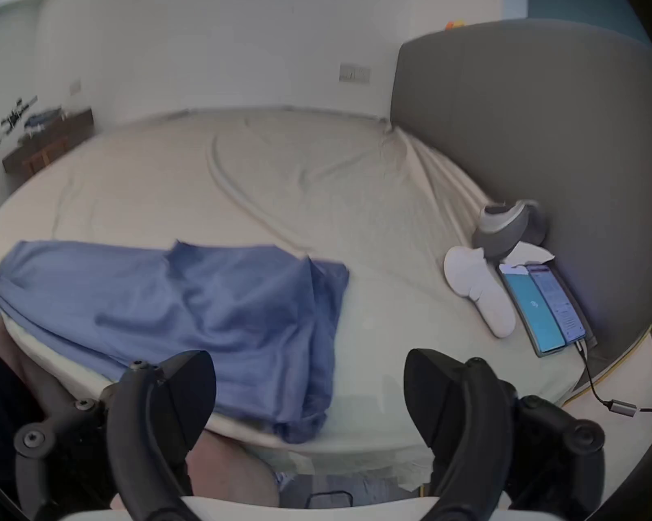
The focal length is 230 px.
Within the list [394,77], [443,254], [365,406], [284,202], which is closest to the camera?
[365,406]

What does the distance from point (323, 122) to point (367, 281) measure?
879 millimetres

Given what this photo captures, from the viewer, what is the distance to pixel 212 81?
0.992 meters

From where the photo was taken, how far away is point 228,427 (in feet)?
0.453

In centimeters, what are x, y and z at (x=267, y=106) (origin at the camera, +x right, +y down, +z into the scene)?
(-34.1, -92.7, 115.4)

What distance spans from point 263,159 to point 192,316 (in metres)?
0.419

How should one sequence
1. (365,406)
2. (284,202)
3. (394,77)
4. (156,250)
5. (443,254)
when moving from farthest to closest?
(394,77) > (284,202) > (443,254) > (156,250) > (365,406)

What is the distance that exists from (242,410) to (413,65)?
1302 mm

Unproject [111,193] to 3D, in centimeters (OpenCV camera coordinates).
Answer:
(-48.4, -14.8, 35.4)

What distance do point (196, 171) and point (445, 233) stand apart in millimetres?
512

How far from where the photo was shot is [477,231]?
33.2 centimetres

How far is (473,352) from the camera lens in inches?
7.96

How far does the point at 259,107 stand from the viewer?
44.59 inches

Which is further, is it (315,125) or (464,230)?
(315,125)

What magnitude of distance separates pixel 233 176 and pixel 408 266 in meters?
0.367

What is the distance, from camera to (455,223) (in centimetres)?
37.5

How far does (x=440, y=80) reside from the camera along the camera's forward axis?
60.2 centimetres

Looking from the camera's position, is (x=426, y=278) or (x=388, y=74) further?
(x=388, y=74)

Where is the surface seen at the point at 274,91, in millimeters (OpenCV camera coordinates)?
(-290, -992, 1093)

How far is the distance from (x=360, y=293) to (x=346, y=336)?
0.178ft

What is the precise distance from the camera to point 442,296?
254 mm

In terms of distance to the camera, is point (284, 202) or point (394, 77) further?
point (394, 77)

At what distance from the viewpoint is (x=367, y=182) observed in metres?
0.449
